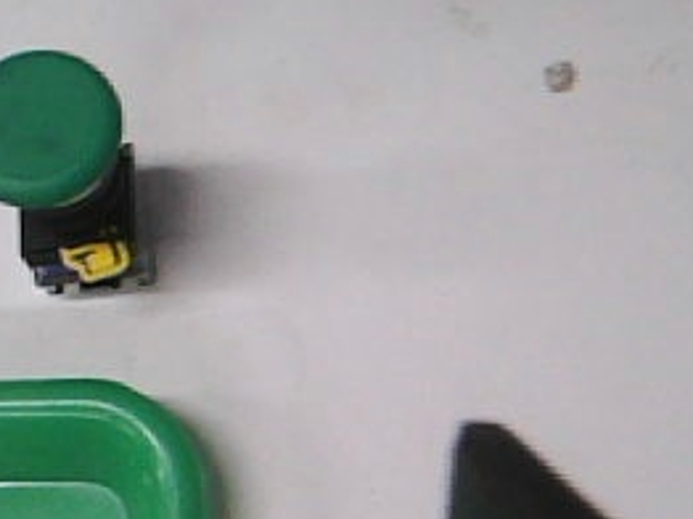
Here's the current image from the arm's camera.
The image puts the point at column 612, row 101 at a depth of 14.6 inches.
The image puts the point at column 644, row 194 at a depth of 14.2 inches.
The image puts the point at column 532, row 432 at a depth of 13.3 inches.
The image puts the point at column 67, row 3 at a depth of 14.9 inches.
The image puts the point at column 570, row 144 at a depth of 14.4 inches.
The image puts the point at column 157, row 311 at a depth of 13.6 inches.
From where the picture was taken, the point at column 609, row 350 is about 13.6 inches away.
